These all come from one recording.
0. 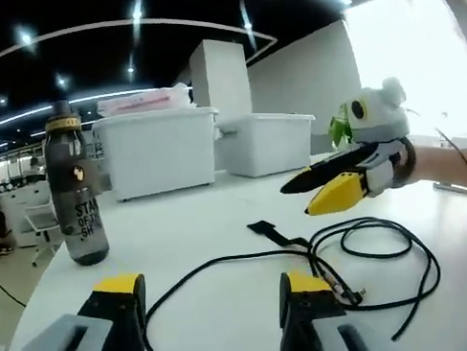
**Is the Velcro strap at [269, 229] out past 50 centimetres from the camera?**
nope

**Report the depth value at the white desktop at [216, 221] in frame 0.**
38.1 centimetres

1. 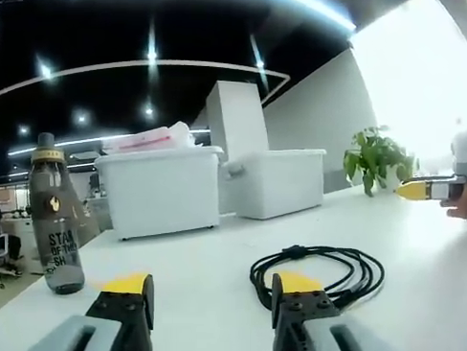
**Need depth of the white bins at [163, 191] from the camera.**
60.2 centimetres

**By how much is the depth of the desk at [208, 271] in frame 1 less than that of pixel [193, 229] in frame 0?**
5.5 centimetres

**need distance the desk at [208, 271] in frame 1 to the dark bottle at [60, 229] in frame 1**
24.1 centimetres

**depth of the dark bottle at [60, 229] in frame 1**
19.5 centimetres

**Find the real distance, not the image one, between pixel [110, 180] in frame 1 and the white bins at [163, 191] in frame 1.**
17.3 centimetres

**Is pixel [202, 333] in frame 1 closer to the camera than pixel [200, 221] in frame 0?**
yep

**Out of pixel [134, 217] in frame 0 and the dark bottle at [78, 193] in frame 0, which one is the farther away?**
pixel [134, 217] in frame 0

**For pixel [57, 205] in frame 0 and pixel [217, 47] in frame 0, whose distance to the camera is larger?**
pixel [217, 47] in frame 0

